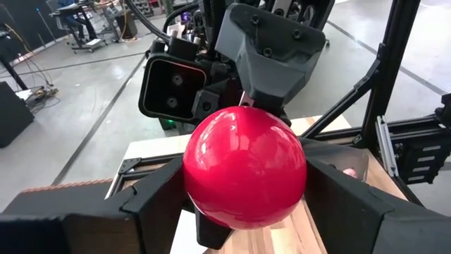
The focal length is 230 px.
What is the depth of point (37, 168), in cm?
237.8
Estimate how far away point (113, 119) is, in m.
2.945
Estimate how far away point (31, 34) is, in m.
4.976
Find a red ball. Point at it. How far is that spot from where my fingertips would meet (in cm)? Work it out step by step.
Where the fingertips would meet: pixel (248, 168), depth ≈ 11.0 cm
Red ball: pixel (244, 165), depth ≈ 8.8 cm
Ahead = object depth - fingertip depth = 8.8 - 11.0 = -2.2 cm
Right of the fingertips ≈ -0.3 cm
Down from the fingertips ≈ -0.5 cm
Distance = √(ahead² + right² + down²) = √((-2.2)² + (-0.3)² + (-0.5)²) = 2.3 cm
